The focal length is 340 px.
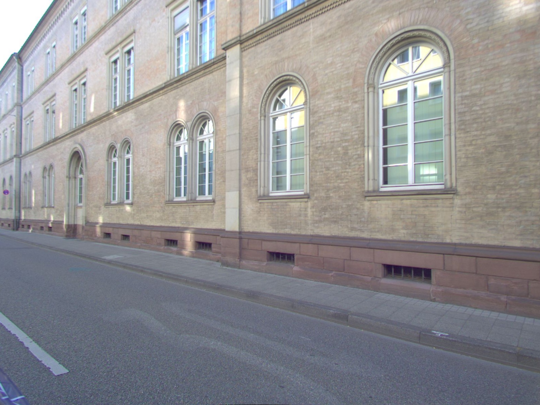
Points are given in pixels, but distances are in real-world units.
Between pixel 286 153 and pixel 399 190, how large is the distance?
136 inches

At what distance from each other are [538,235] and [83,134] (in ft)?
62.7

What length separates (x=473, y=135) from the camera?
17.7ft

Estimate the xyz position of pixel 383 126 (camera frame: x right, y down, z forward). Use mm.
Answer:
(2190, -1437, 6605)

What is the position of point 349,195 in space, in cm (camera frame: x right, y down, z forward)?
(159, -13, 679)

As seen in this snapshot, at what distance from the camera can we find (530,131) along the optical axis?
4910mm

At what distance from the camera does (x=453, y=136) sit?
556cm

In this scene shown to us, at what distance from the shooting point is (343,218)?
22.6 ft

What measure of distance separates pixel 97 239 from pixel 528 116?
16.3 m

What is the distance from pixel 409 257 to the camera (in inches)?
231

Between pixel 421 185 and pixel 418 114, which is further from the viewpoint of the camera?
pixel 418 114

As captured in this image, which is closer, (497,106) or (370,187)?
(497,106)

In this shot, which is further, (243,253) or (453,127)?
(243,253)

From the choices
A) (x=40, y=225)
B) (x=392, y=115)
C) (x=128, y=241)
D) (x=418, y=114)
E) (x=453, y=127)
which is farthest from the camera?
(x=40, y=225)

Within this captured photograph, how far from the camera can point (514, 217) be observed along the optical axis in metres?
5.01

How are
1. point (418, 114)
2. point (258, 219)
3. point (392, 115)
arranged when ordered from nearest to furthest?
point (418, 114)
point (392, 115)
point (258, 219)

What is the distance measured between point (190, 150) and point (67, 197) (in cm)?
1212

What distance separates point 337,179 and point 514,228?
301 centimetres

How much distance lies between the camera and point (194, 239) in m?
10.6

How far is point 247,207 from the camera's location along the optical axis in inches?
341

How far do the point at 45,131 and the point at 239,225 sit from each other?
2102cm

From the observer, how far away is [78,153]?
704 inches

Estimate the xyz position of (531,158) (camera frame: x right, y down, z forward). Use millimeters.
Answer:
(3693, -610, 4901)
